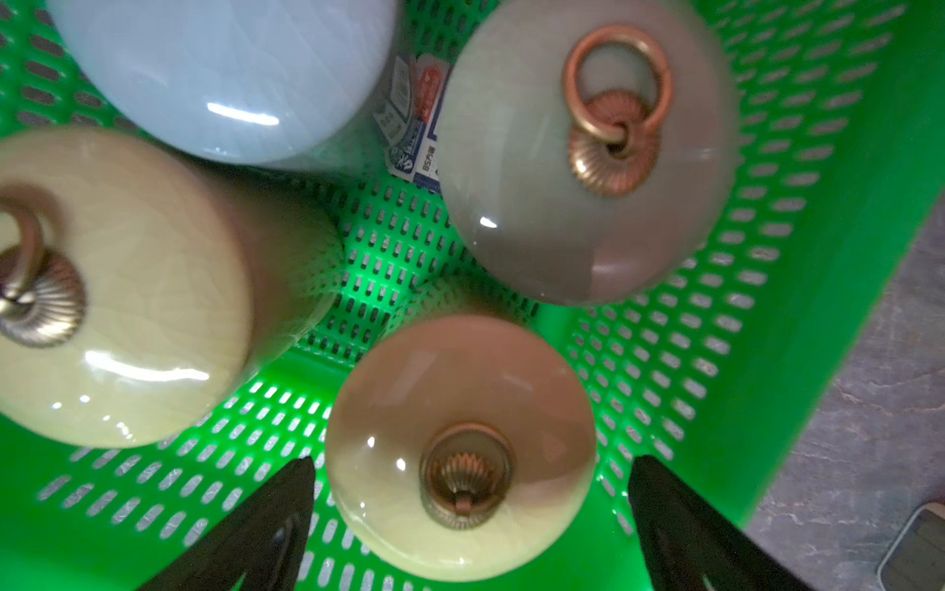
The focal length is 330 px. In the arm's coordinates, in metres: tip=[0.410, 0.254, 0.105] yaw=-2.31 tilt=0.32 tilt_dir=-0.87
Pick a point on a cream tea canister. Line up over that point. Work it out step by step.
Cream tea canister: pixel (461, 445)
Where the gripper would land: (468, 479)
Error right in the image ≈ -0.002 m
Error up in the image ≈ 0.016 m
Image right, in the arm's axes = (cos(yaw), sin(yaw)) = (cos(-2.31), sin(-2.31)) = (-0.674, -0.739)
Image up, in the arm's axes = (-sin(yaw), cos(yaw)) = (0.739, -0.674)
Move = error right × image right + error up × image up = -0.002 × (-0.674, -0.739) + 0.016 × (0.739, -0.674) = (0.013, -0.009) m
Target = tip + move = (0.410, 0.254) + (0.013, -0.009) = (0.423, 0.245) m
Length of the move = √(0.013² + (-0.009)²) = 0.016 m
Lined up already (within 0.02 m)? 0.016 < 0.02, so yes
